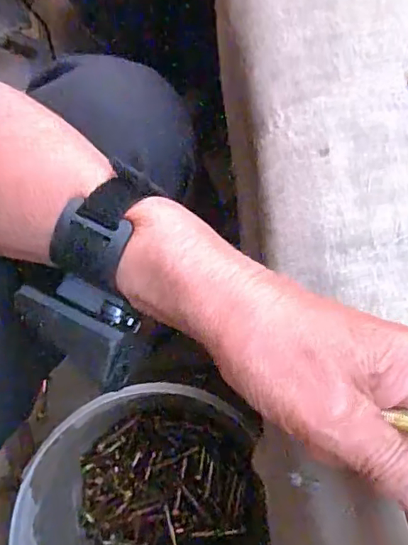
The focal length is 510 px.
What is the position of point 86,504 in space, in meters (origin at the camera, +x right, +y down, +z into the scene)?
(-0.149, 0.295, 0.667)

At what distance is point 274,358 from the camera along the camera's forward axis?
0.191 m

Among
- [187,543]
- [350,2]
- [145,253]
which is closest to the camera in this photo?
[145,253]

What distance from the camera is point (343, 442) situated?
0.182 metres

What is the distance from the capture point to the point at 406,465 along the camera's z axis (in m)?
0.186

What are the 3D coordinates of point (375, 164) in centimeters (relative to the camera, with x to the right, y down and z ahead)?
(9.5, -6.0, 28.0)

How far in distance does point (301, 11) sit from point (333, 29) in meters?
0.021

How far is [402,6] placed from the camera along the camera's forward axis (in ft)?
0.987

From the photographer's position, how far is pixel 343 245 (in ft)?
0.893

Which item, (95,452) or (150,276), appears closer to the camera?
(150,276)

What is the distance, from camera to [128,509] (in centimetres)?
65.2

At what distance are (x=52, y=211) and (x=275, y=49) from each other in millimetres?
162

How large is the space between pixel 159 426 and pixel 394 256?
461 mm

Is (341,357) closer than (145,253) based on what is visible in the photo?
Yes

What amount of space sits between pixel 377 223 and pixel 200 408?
1.394 ft

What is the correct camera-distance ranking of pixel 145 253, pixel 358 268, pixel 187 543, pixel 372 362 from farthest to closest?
pixel 187 543
pixel 358 268
pixel 145 253
pixel 372 362

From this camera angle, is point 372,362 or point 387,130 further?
point 387,130

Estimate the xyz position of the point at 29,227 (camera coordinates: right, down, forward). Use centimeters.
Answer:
(-8.2, -2.1, 25.0)

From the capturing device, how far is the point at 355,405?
0.597ft

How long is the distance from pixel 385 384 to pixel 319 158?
0.144 meters

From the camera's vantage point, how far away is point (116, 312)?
252mm

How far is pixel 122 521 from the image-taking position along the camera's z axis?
65.1cm

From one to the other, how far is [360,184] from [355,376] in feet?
0.434
